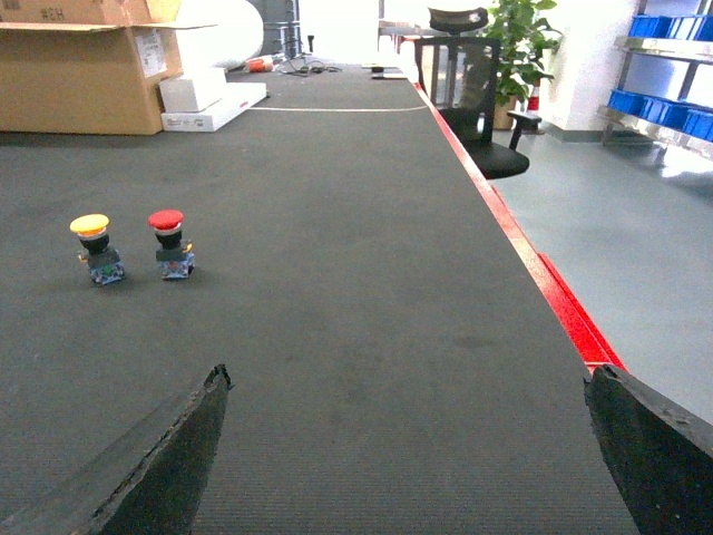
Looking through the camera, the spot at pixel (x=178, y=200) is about 30.7 in away.
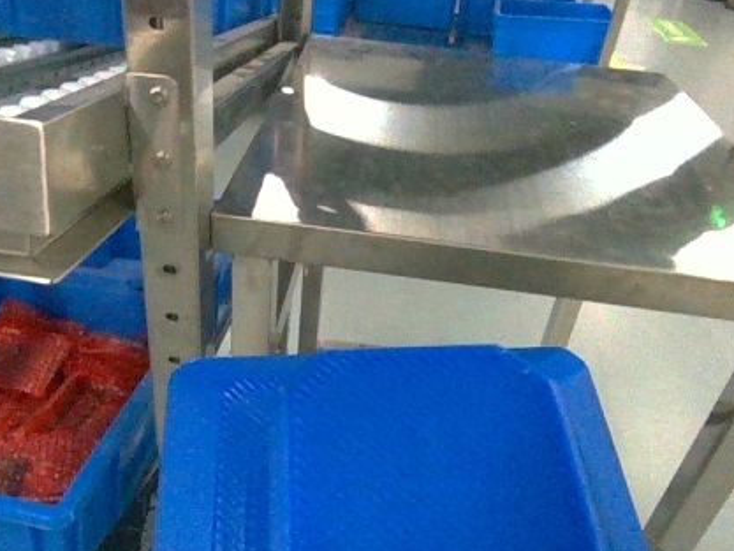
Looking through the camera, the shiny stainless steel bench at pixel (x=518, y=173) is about 29.7 in away.
